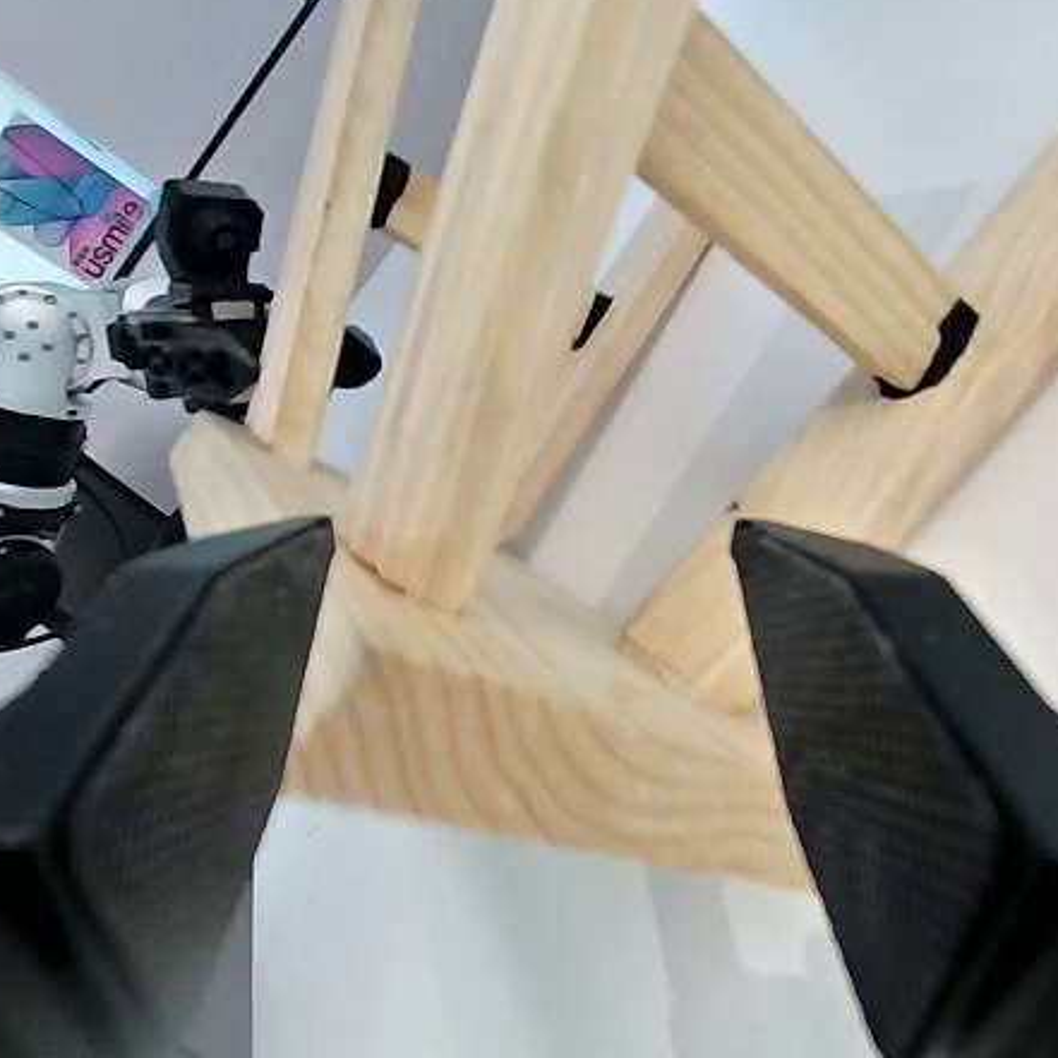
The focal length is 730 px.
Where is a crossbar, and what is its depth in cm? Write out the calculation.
Position in the image: (790, 195)
Endpoints: (743, 264), (842, 166)
Size in pixels = sqrt((842 - 743)^2 + (264 - 166)^2) = 139 px
Real size ≈ 2.9 cm
Depth = focal length * real size / size in pixels = 730 * 2.9 / 139 = 15.2 cm
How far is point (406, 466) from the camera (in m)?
0.13
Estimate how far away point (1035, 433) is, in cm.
18.7
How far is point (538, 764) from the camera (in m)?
0.13
